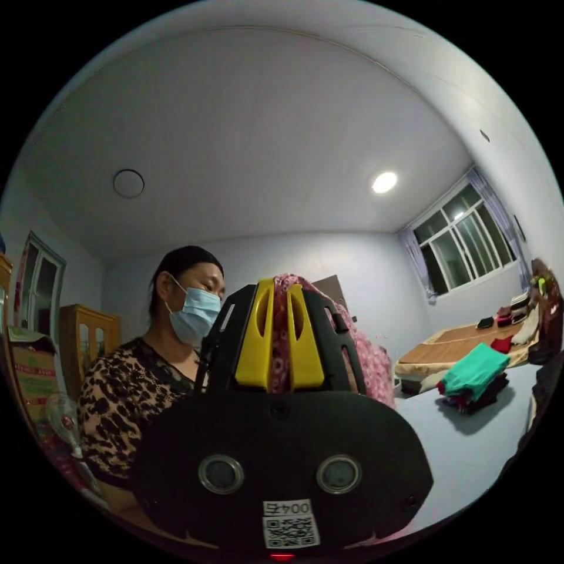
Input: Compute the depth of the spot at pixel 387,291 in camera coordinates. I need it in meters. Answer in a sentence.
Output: Its depth is about 3.07 metres.
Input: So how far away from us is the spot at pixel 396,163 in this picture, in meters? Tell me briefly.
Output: Roughly 1.71 metres.
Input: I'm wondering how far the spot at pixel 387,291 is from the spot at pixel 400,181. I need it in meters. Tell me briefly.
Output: Just about 2.19 metres.
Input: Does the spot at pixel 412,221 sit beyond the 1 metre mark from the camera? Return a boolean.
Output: true
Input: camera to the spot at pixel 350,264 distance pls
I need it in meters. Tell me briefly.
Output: 3.21 metres, roughly.
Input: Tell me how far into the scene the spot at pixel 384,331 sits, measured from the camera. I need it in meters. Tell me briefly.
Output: Approximately 2.76 metres.
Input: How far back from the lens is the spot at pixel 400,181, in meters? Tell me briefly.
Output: 2.05 metres, roughly.
